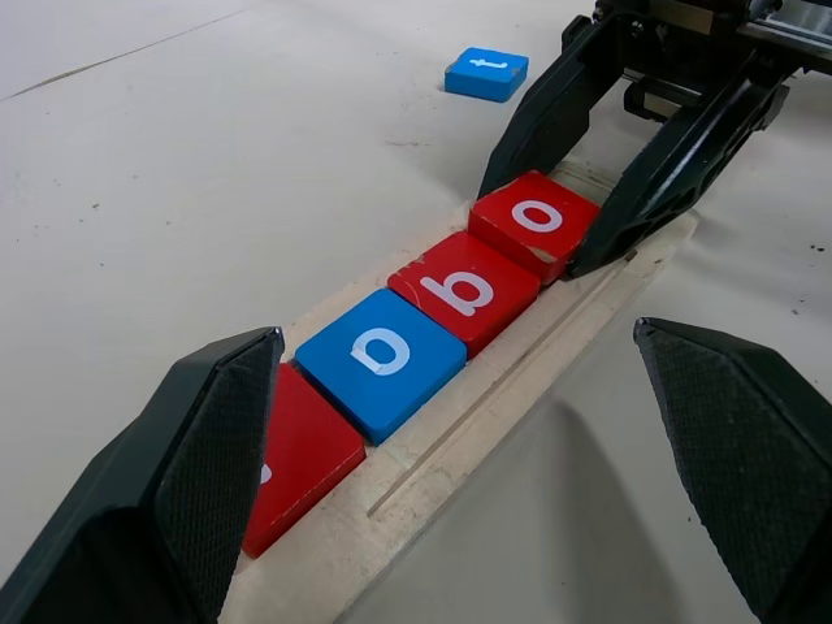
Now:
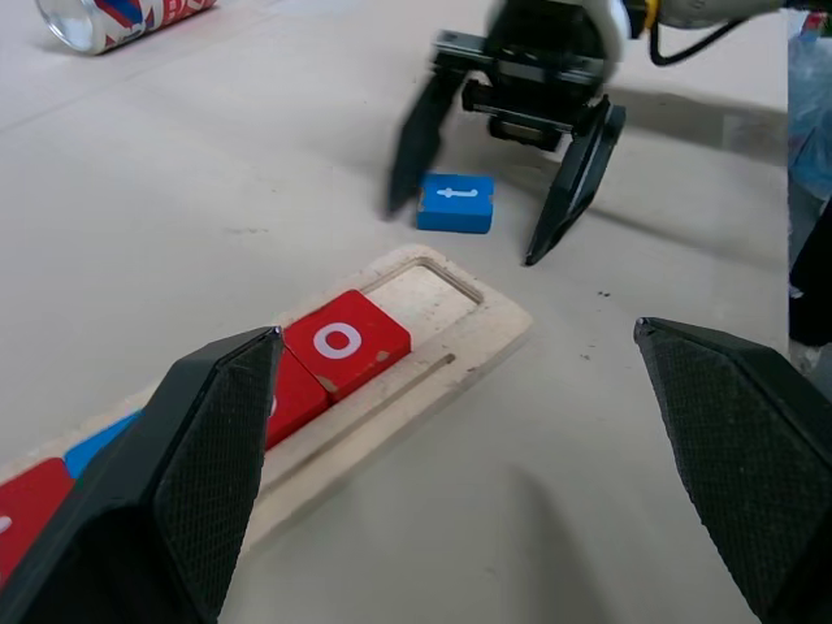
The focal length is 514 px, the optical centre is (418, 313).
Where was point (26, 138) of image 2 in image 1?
[196, 41]
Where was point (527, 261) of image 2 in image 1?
moved
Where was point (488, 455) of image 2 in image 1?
hidden
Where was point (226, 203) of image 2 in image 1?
[387, 111]
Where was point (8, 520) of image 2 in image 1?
hidden
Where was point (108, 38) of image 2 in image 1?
out of view
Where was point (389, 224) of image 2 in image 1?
hidden
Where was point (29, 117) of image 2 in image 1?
[198, 23]
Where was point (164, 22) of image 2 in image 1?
out of view
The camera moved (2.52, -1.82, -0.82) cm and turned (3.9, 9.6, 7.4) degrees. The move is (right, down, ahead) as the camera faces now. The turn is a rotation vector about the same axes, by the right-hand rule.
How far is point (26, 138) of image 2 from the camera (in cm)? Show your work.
Match in image 1: (196, 41)
Lens distortion: too large to triangulate
Depth: about 26.8 cm
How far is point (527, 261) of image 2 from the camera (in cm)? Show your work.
Match in image 1: it moved, so can't triangulate
Depth: about 19.9 cm
